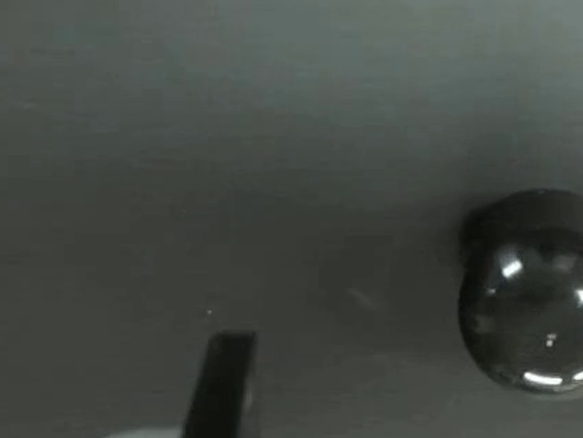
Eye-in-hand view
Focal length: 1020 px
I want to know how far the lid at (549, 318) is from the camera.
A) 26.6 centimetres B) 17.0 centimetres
A
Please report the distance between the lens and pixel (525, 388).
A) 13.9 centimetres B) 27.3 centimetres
B
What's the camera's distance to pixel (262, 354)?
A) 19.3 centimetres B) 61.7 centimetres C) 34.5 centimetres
C
